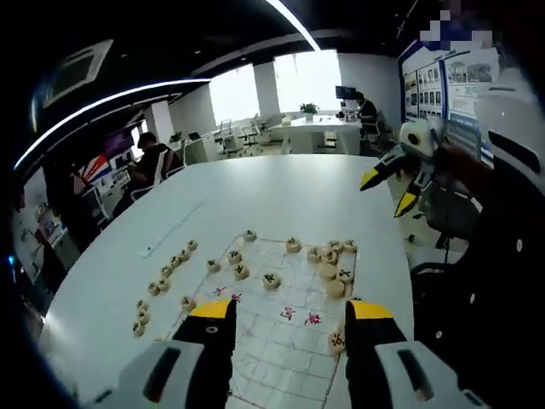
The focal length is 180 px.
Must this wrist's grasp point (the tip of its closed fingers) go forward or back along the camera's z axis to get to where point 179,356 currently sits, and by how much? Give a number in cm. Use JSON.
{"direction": "back", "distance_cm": 8.0}

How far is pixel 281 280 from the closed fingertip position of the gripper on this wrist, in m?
0.158

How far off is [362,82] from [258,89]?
2605 millimetres

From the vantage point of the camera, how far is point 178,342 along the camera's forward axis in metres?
0.053

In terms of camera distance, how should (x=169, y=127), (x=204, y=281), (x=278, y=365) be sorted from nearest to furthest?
(x=278, y=365), (x=204, y=281), (x=169, y=127)

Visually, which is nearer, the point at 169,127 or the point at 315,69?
the point at 315,69

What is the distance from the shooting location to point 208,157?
138.80 inches

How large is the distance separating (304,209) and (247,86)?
194.95 inches

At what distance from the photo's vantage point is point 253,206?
18.70 inches

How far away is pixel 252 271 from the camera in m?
0.298

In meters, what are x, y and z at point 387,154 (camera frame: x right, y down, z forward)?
(0.204, -0.131, 0.299)

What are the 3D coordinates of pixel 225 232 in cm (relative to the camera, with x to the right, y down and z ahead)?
(-14.0, 2.8, 40.0)

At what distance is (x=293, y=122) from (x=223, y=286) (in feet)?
8.974

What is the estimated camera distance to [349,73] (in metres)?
2.900

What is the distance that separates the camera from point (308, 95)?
3552mm

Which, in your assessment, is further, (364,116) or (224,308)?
(364,116)

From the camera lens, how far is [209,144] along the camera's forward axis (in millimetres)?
3500

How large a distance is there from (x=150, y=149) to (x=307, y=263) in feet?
6.541

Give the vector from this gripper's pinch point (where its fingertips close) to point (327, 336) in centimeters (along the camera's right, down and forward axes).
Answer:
(5.6, 9.8, 6.6)

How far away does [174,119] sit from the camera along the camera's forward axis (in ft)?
15.232

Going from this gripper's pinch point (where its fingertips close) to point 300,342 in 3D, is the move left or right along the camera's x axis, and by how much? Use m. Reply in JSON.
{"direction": "right", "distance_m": 0.021}

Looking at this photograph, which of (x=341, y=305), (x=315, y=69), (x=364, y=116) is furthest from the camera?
(x=315, y=69)

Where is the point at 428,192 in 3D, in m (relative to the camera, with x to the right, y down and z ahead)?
(0.720, -0.141, 0.683)

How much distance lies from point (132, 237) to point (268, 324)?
1.841ft

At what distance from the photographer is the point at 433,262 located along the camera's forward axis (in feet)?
1.052

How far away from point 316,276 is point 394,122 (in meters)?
4.480

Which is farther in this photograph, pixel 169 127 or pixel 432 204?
pixel 169 127
